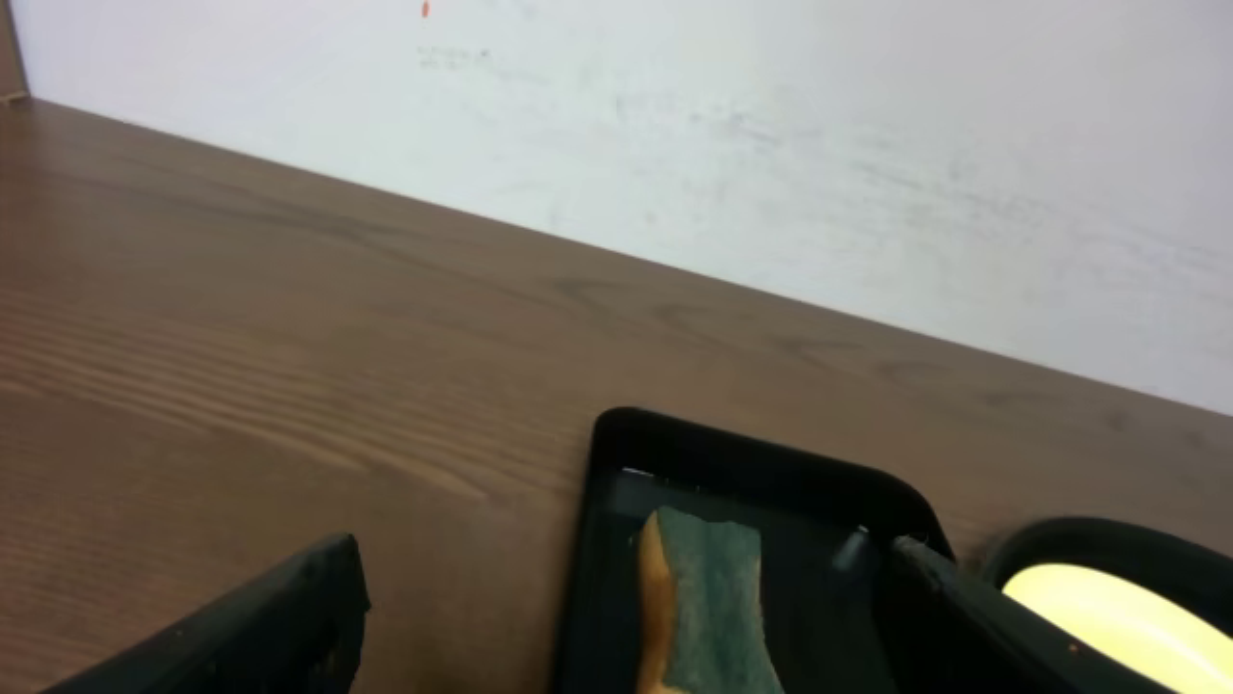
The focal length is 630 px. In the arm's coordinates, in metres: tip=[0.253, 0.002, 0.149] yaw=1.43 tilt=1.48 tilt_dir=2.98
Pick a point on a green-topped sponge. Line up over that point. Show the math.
Green-topped sponge: at (700, 558)
Going straight down, the gripper lands: below the picture
Offset right in the picture ≈ 0.073 m
Offset up in the picture ≈ 0.125 m
Picture right, in the arm's axes = (cos(yaw), sin(yaw)) = (cos(1.43), sin(1.43)) = (0.140, 0.990)
Picture up, in the arm's axes = (-sin(yaw), cos(yaw)) = (-0.990, 0.140)
Move = offset right × picture right + offset up × picture up = 0.073 × (0.140, 0.990) + 0.125 × (-0.990, 0.140) = (-0.114, 0.090) m
New position = tip + move = (0.253, 0.002) + (-0.114, 0.090) = (0.139, 0.092) m
Distance to move = √((-0.114)² + 0.090²) = 0.145 m
Lined up before the move (within 0.02 m)? 0.145 ≥ 0.02, so no
